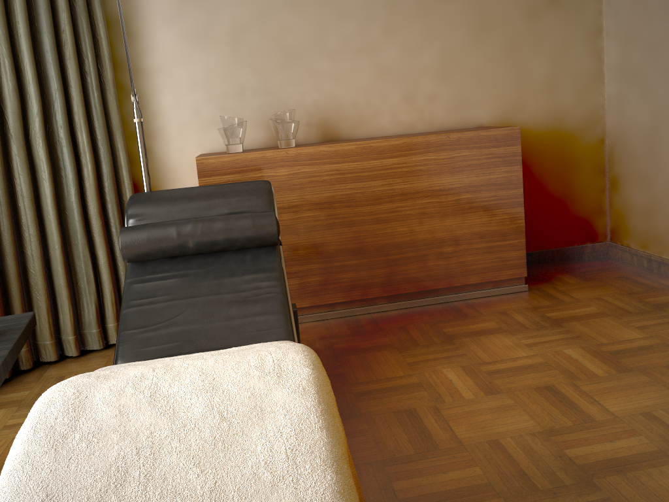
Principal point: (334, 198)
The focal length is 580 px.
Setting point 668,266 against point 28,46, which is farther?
point 668,266

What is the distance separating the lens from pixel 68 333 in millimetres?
2720

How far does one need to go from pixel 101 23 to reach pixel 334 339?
6.26 ft

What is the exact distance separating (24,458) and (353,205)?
80.8 inches

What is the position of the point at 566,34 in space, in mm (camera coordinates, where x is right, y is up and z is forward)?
(1391, 985, 3466)

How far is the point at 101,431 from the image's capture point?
3.53 ft

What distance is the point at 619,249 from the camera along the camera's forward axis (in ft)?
11.7

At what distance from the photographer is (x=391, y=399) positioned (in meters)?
2.09

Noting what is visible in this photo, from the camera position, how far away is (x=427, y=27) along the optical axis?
10.9 feet

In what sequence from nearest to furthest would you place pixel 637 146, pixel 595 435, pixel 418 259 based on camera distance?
pixel 595 435 → pixel 418 259 → pixel 637 146

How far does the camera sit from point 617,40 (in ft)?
11.1

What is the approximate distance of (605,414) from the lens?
187cm

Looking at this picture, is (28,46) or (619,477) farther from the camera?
(28,46)

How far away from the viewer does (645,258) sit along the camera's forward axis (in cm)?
335

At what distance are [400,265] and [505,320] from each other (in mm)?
585

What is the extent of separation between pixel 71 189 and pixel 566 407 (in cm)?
228

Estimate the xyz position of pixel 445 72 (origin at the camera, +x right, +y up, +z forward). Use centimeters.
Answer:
(65, 74, 337)

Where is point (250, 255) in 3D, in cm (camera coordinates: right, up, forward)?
(-31, -21, 215)

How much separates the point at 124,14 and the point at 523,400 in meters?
2.66

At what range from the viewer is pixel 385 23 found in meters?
3.28

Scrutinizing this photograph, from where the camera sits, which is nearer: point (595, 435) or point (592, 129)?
point (595, 435)

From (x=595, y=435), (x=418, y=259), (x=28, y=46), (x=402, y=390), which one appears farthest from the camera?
(x=418, y=259)

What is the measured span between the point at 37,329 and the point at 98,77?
1.24 metres
